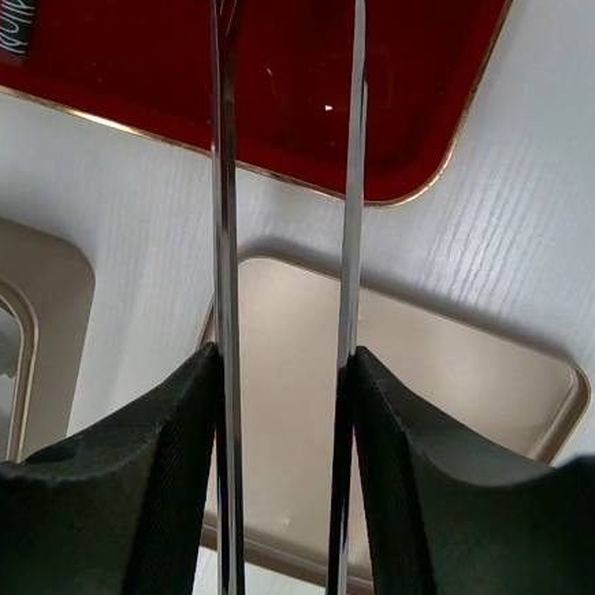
- please estimate depth for the red tray at [118, 44]
Use cm.
- 22.5 centimetres
- What lateral offset do the fingertips have to make up to be aligned with the red tray at [118, 44], in cm?
- 7.3 centimetres left
